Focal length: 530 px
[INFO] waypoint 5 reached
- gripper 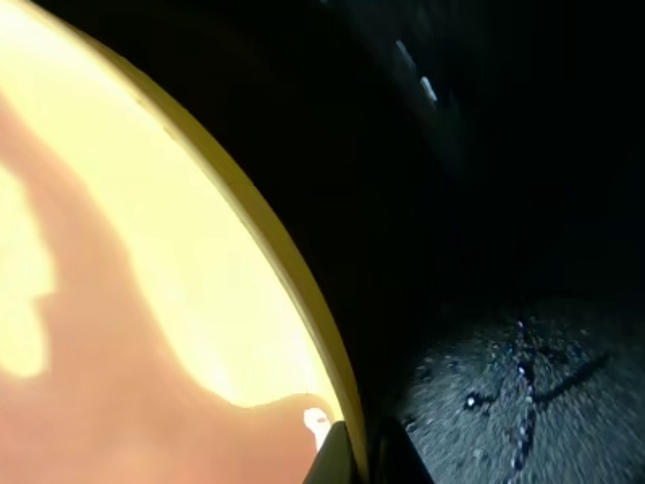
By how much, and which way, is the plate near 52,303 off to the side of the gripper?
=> Seen from the wrist camera, the plate near 52,303 is offset from the fingertips by 2.8 inches left.
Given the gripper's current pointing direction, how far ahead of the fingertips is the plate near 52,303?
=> Counting only the direction the gripper points, the plate near 52,303 is ahead of the jaw tips by 1.5 inches.
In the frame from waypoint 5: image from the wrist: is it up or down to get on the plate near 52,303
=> In image space, the end effector points at the plate near 52,303 after moving up.
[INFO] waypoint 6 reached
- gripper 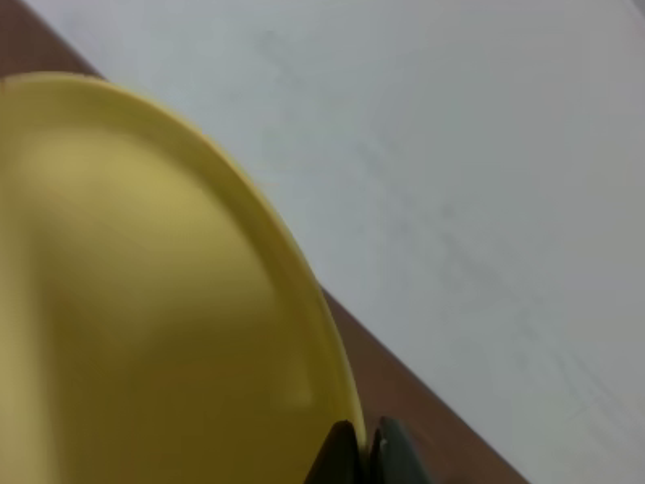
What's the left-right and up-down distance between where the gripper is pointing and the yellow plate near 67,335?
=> For the TCP to aim directly at the yellow plate near 67,335, the required in-plane correction is 2.7 inches left and 0.2 inches up.
